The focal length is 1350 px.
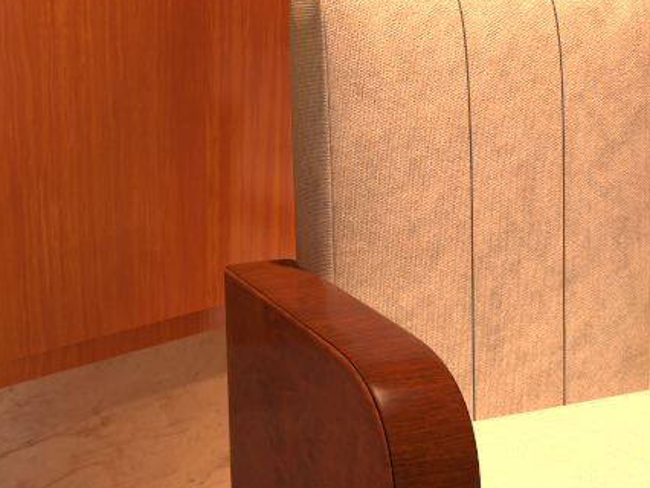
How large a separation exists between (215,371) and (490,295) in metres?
0.68

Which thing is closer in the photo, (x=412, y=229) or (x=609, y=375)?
(x=412, y=229)

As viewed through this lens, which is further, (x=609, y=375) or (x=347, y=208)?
(x=609, y=375)

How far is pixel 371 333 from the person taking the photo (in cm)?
154

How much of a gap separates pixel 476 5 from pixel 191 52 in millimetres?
522

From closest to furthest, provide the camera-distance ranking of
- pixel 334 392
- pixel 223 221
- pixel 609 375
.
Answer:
pixel 334 392, pixel 609 375, pixel 223 221

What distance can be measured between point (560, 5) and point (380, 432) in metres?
0.74

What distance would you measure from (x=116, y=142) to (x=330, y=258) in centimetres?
46

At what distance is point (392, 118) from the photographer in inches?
69.2

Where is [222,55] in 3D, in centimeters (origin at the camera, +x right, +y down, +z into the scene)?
(-16, -30, 216)

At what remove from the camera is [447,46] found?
5.82ft

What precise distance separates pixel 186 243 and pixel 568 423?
2.35ft

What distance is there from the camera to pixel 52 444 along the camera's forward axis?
7.14ft

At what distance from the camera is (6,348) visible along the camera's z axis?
6.68ft

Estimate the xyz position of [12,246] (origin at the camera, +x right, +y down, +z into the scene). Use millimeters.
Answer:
(-446, 3, 2002)

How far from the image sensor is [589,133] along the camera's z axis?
1.86 m

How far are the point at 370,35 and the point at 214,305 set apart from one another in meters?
0.70

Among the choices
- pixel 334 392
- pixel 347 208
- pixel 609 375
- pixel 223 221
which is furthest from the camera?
pixel 223 221

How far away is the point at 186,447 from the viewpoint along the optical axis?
2361 mm

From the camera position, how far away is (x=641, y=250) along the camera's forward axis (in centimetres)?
195

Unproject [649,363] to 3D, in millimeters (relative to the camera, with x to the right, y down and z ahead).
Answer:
(486, 180, 1995)

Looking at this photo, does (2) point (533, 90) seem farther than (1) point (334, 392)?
Yes

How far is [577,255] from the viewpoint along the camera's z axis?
1886 millimetres
